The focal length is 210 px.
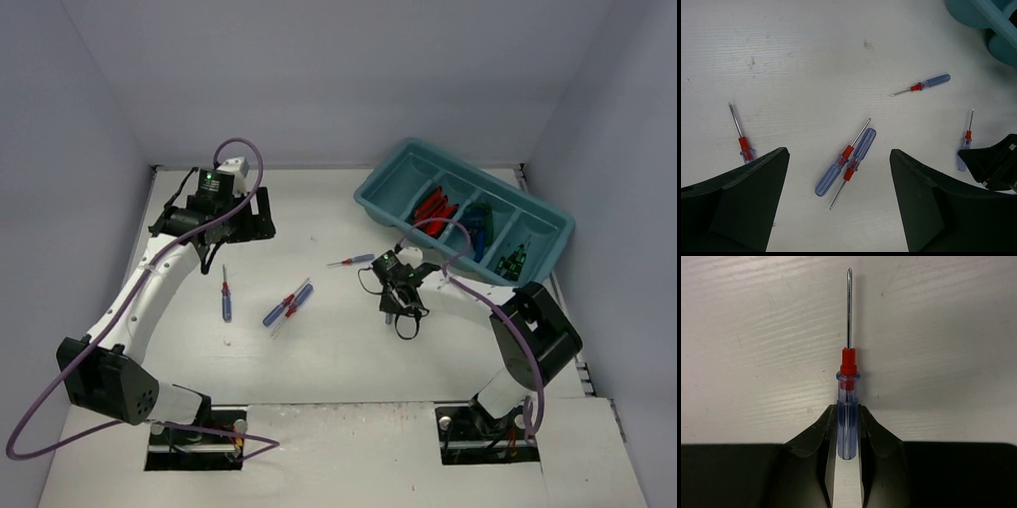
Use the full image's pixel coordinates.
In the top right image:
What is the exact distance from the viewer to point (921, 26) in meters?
0.377

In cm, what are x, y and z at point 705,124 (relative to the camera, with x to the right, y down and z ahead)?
(-21.5, -0.8, 31.0)

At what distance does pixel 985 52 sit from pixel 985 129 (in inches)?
6.38

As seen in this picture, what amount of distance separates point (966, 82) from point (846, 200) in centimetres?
33.7

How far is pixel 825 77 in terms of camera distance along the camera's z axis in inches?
13.63

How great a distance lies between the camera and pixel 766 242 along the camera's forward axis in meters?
0.113

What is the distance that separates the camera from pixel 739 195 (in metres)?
0.084

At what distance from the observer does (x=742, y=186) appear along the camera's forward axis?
0.283ft

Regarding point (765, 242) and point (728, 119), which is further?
point (728, 119)

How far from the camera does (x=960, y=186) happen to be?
0.255ft

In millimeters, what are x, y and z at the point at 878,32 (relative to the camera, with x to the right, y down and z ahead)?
(55, -171, 359)

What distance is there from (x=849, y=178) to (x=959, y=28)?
1.177 feet

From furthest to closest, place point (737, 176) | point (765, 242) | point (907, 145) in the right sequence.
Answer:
point (907, 145)
point (765, 242)
point (737, 176)

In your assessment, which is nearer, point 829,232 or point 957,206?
point 957,206

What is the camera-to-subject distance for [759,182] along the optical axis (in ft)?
0.337

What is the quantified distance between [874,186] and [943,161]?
0.157 m

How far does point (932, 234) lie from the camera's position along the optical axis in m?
0.079

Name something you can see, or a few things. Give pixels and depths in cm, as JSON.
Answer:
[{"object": "single screwdriver", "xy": [741, 134], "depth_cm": 32.3}]
